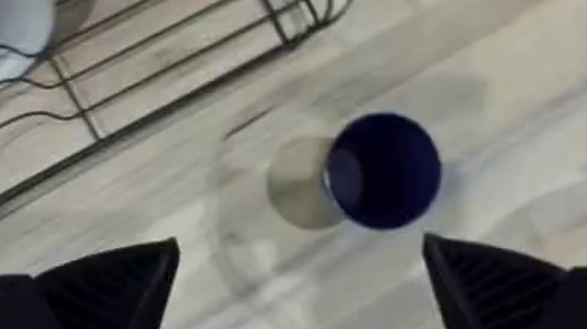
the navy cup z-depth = 423 millimeters
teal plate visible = no
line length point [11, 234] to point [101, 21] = 181 millimeters
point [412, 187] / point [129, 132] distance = 219 millimeters
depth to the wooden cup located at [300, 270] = not in the image
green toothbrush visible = no
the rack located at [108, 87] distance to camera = 436 millimeters
